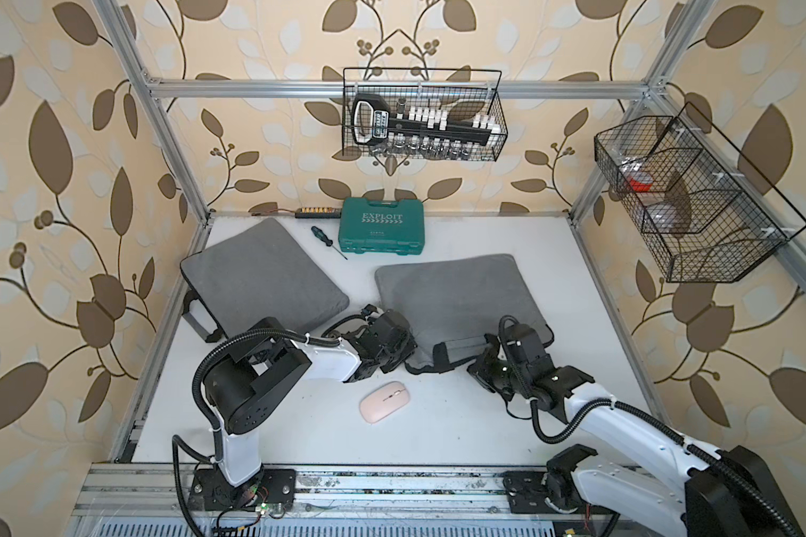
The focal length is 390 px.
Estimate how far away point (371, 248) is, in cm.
111.3
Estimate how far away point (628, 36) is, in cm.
86.2
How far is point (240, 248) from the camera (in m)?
1.123
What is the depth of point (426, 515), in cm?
73.2
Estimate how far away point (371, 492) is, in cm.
76.6
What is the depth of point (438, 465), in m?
0.786
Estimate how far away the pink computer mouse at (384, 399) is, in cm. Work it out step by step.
Edge pixels: (359, 412), (408, 386)
Real size: about 12.2 cm
Size in pixels = sqrt((408 - 359)^2 + (412 - 386)^2) = 55 px
Distance = focal length * real size / size in pixels = 390 * 12.2 / 55 = 86.5 cm
